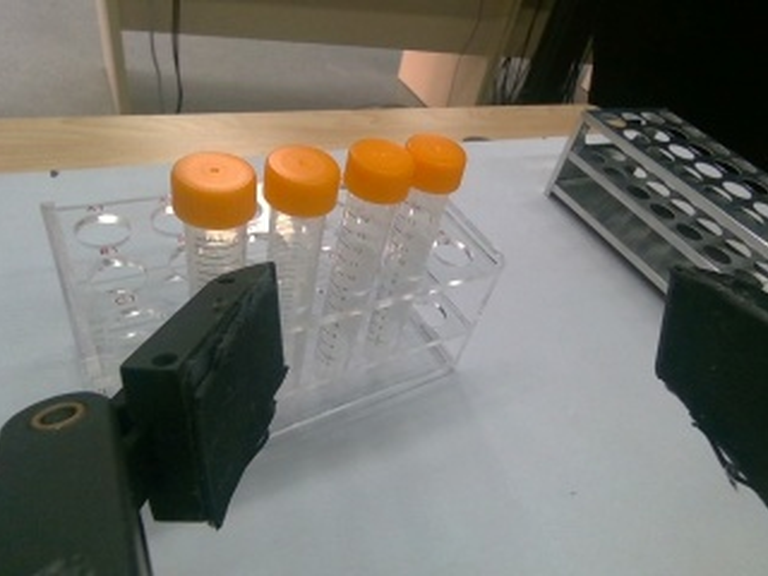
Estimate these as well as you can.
After rotating the photo 90 degrees counterclockwise, is the smooth matt orange cap near (380,164) lower or higher than the orange-capped tube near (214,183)?
1) higher 2) lower
1

To widen the gap between the orange-capped tube and the smooth matt orange cap near (380,164), which way in the picture should the orange-capped tube be slid, left or right?
1) left 2) right
1

